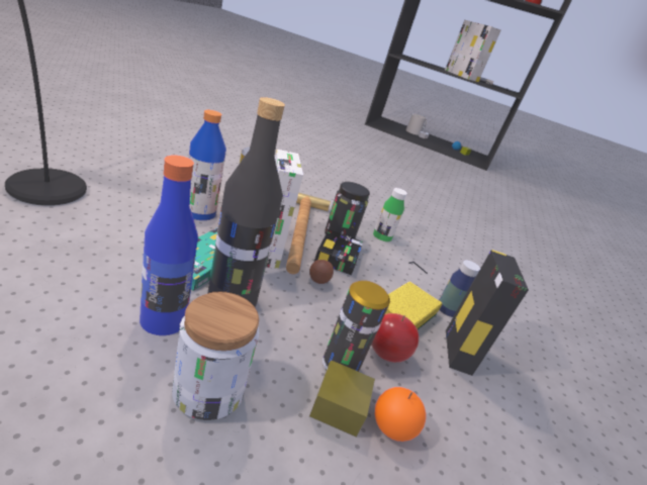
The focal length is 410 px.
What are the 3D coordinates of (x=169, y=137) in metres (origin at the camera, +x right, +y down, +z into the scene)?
(-0.415, -0.282, 1.102)

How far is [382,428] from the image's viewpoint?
47.5cm

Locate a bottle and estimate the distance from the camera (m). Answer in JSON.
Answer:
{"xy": [206, 167], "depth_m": 0.735}

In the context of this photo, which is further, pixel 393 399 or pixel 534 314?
pixel 534 314

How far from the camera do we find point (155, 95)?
1.39 m

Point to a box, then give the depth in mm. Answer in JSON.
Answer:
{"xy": [340, 251], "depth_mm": 777}

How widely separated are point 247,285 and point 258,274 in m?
0.02

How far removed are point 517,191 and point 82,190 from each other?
1.46 m

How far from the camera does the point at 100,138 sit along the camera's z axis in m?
0.98

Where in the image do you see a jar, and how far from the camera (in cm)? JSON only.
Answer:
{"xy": [214, 355], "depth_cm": 39.4}

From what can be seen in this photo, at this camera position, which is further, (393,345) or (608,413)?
(608,413)

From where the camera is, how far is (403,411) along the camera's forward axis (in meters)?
0.46

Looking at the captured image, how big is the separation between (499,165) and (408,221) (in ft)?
3.52

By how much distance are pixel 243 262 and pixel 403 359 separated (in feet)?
0.86

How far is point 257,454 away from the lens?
1.412 ft

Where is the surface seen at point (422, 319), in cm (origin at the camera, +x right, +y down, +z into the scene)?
(16.0, 12.6, 66.6)

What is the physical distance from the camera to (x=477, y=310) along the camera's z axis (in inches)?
23.14

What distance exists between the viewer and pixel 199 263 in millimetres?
640

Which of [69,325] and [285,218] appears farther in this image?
[285,218]

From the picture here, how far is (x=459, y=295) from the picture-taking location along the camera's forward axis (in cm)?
71.7
